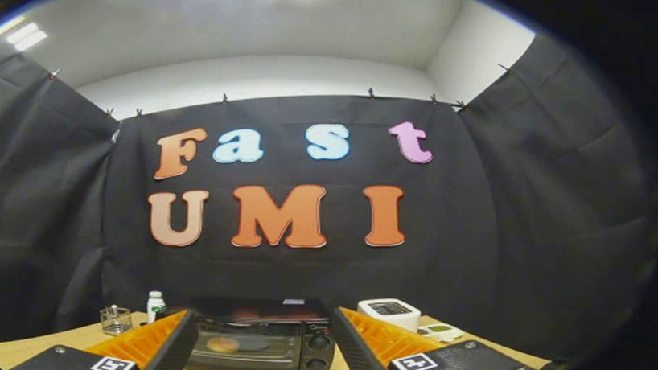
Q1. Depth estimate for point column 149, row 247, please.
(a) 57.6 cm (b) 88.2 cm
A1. b

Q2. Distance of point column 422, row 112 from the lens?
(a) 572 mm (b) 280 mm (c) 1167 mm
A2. c

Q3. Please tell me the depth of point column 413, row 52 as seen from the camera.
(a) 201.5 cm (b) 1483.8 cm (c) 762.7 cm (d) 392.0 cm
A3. a

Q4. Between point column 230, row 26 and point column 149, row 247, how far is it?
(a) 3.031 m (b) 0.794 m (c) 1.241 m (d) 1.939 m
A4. d

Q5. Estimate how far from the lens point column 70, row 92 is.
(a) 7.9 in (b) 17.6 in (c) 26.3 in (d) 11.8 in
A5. c

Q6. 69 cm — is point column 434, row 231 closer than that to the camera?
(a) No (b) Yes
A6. a

